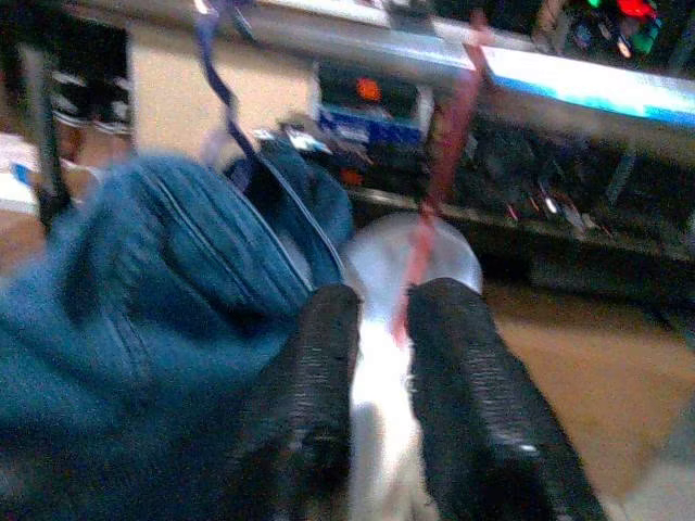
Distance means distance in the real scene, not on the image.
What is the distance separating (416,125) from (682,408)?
34.74 inches

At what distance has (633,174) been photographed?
2.574ft

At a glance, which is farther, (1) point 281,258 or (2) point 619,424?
(2) point 619,424

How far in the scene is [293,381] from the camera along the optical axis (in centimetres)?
6.5

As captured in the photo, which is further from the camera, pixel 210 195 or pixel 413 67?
pixel 210 195

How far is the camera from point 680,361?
939 mm

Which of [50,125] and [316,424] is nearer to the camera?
[316,424]

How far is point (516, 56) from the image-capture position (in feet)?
0.54

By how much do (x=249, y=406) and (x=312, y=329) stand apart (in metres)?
0.02

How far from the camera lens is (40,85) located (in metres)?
0.42

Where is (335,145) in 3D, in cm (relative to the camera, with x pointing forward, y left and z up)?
(98.4, 2.4, 24.4)

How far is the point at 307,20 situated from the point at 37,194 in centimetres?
39.5

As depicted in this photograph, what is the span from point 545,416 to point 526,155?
0.99 m

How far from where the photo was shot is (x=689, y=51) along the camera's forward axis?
0.70 metres

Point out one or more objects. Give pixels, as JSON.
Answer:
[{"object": "red wire", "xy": [432, 207]}]

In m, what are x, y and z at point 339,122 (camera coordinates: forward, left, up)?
(1.116, 0.016, 0.338)

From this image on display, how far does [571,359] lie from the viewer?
0.93 meters

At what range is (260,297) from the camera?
25.9 centimetres
